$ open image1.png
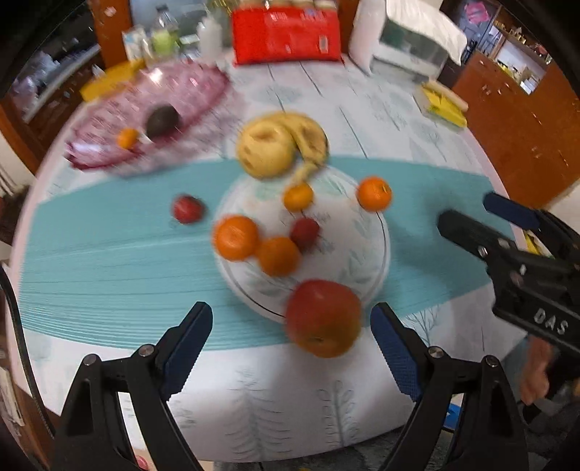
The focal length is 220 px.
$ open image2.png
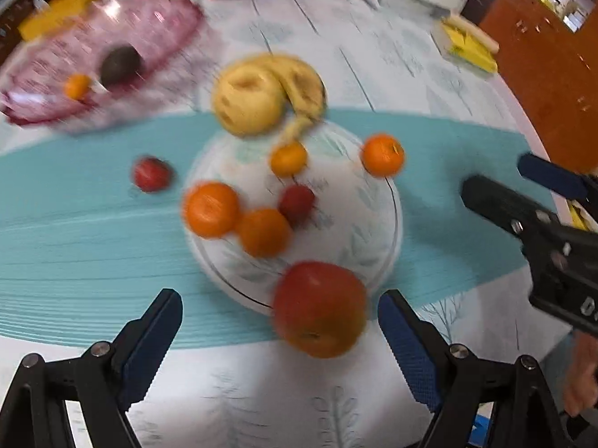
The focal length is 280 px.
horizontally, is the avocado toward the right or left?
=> Left.
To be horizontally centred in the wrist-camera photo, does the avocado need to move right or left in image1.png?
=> Right.
